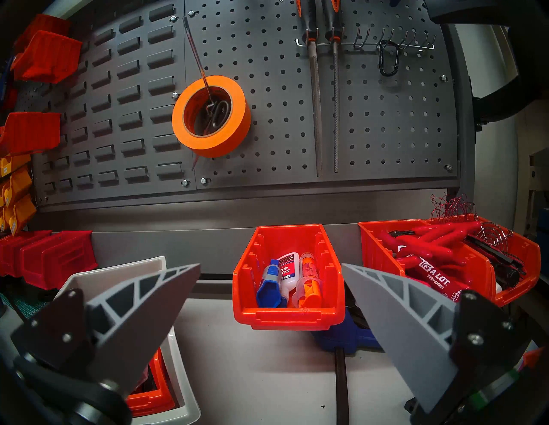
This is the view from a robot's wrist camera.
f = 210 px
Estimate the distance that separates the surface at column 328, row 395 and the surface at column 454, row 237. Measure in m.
0.231 m
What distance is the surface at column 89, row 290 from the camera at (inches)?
10.7 in
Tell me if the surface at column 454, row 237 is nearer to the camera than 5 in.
nope
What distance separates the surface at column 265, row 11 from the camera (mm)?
293 mm
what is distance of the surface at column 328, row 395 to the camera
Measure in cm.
20.6 cm
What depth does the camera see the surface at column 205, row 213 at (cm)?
48.6 cm
